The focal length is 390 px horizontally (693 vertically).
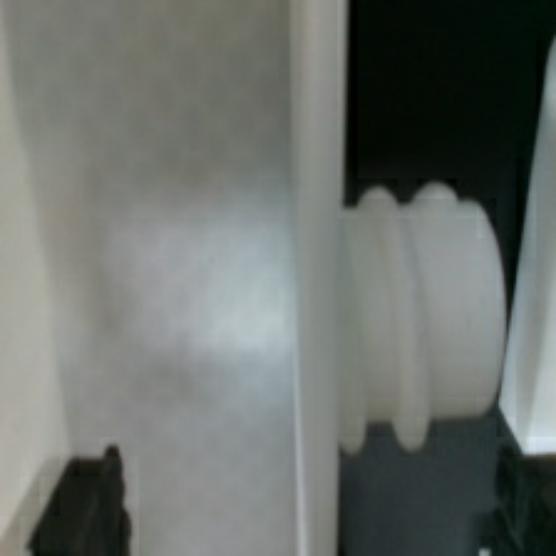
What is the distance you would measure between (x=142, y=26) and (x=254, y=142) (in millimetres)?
26

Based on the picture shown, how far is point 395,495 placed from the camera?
113 mm

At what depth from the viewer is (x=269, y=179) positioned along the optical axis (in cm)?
8.9

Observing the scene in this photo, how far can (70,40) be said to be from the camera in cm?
8.1

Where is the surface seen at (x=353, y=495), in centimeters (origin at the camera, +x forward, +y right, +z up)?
(11.2, 2.0, -3.6)

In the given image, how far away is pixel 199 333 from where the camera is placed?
9.7 centimetres

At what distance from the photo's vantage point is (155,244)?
91mm

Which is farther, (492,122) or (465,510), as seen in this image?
(465,510)

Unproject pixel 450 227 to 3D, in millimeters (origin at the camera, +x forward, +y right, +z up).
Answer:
(61, 26, 4)

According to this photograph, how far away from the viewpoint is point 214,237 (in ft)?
0.30

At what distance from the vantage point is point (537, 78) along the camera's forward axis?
8.8 cm

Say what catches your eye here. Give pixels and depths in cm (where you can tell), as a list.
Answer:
- thin upright white wall [318, 274]
- ribbed white peg [423, 318]: 5.7 cm

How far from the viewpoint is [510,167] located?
9.3cm

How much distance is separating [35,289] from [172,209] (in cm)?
3.2

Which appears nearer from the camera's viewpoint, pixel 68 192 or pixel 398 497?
pixel 68 192

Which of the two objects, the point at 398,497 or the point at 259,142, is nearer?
the point at 259,142

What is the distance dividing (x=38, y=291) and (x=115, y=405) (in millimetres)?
24

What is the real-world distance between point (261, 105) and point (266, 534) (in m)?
0.07
